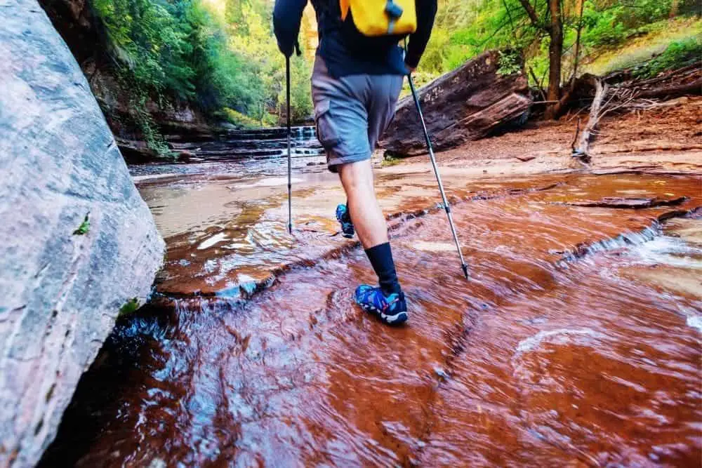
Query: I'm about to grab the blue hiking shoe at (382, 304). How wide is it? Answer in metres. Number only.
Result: 0.10
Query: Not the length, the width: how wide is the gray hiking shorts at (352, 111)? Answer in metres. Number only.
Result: 0.42
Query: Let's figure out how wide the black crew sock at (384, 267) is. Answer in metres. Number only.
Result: 0.08
